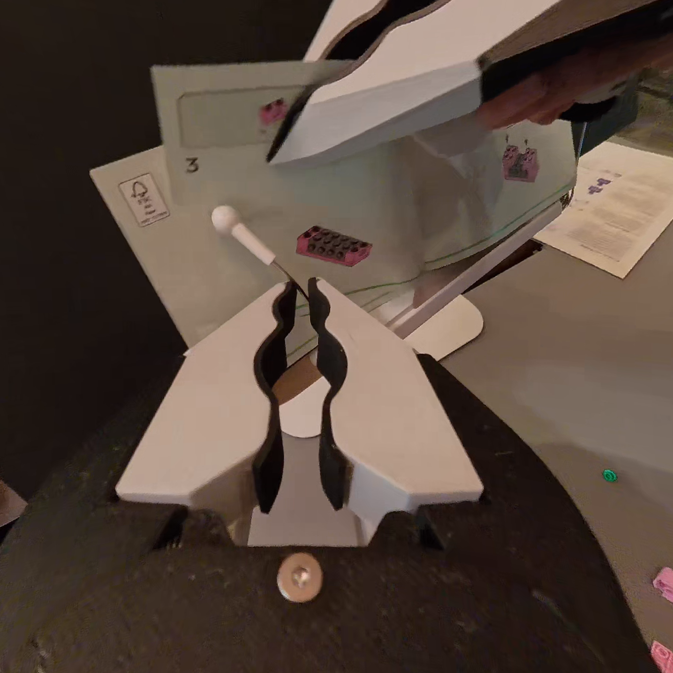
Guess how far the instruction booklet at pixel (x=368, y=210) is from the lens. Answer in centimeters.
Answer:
Roughly 16.2 centimeters.
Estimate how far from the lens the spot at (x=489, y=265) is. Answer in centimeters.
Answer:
Close to 23.0 centimeters.
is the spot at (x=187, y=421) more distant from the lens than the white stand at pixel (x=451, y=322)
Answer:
no
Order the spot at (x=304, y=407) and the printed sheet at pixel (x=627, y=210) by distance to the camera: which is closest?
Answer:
It's the spot at (x=304, y=407).
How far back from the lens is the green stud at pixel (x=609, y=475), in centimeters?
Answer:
Around 29.3 centimeters.
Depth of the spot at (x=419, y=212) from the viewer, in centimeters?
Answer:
It's 18.8 centimeters away.
